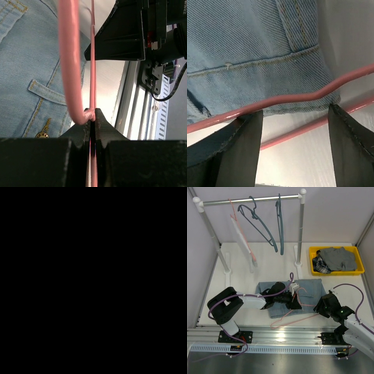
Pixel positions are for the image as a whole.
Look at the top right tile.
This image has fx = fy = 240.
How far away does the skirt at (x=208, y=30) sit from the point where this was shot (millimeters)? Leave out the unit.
170
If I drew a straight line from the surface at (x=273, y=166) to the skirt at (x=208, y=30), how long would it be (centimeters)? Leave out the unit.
12.4
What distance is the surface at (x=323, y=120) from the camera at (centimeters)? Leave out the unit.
17.2
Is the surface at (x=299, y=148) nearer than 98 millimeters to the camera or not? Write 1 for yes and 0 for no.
0
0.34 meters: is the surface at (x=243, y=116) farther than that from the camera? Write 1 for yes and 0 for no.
0
